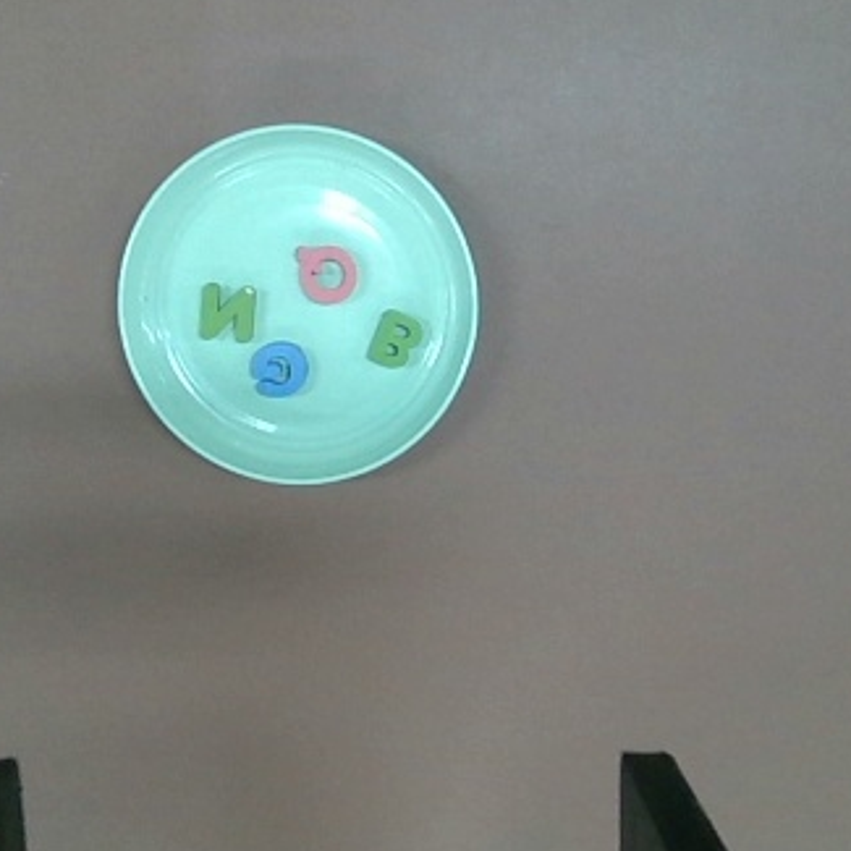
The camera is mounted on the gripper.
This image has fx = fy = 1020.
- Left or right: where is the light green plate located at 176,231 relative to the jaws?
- left
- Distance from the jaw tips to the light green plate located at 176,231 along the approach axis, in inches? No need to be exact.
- approximately 17 inches
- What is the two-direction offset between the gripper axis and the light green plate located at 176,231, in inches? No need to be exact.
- 4 inches to the left, 4 inches up
